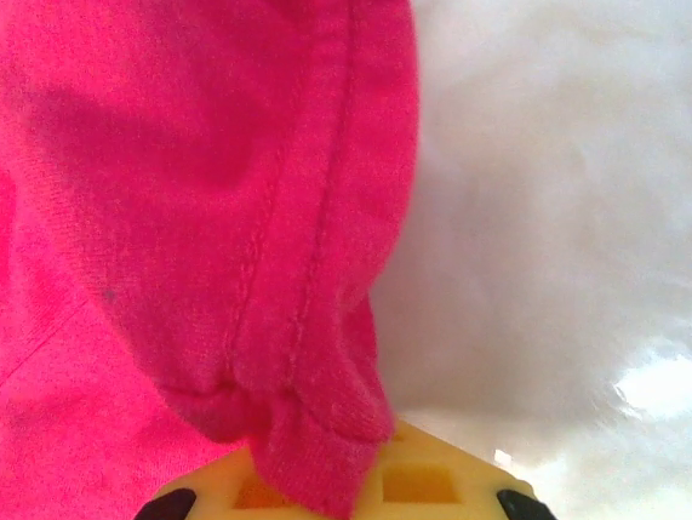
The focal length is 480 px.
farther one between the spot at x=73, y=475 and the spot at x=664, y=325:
spot at x=73, y=475
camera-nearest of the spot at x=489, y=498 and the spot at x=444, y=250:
spot at x=489, y=498
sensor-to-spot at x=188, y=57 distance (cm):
9
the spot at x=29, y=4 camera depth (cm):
9
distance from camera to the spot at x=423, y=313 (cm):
10
